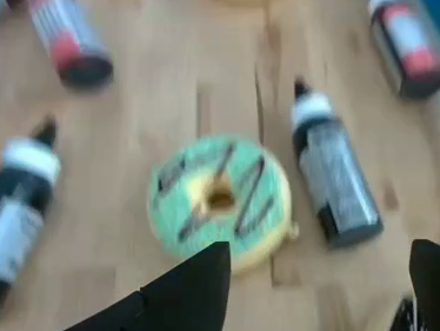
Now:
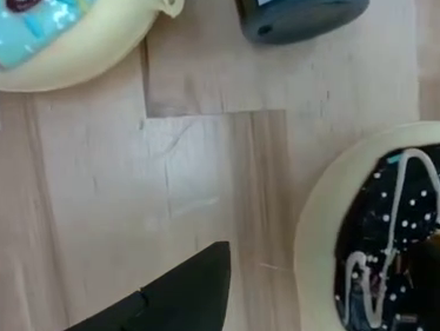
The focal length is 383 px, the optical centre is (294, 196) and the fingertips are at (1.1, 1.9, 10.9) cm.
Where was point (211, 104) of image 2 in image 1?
[306, 281]
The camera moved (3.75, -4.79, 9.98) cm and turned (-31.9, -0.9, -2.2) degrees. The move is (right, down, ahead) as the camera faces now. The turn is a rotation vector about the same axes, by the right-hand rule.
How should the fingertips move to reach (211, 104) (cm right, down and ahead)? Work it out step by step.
In image 1: (306, 281)
Lens distortion: small
Corrected for the turn = (306, 281) rotated by (31.9, 0.9, 2.2) degrees = (314, 62)
Shift in x = 314 - 211 = 103 px
Pixels from centre = 314 - 294 = 20 px
Depth = (focal length * move right - pixels from centre * move ahead) / shift = (383 * 3.75 - 20 * 9.98) / 103 = (1436.25 - 199.6) / 103 = 1236.65 / 103 = 12.0 cm
Right of the camera = (x - centre x) * depth / focal length = (211 - 294) * 12.0 / 383 = -2.6 cm
Down from the camera = (y - centre y) * depth / focal length = (104 - 196) * 12.0 / 383 = -2.9 cm
Offset = (right, down, depth) - fingertips = (-2.6, -2.9, 12.0) - (1.1, 1.9, 10.9) = (-3.7, -4.8, 1.1) cm
Would closing now pinch that exact spot? no
